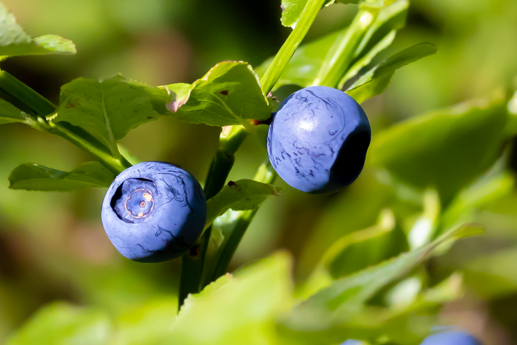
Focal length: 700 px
Q: Estimate the green stem located at column 210, row 189's real width, not how big it looks in the image. [centimetres] Leave out the unit.
A: 0.2
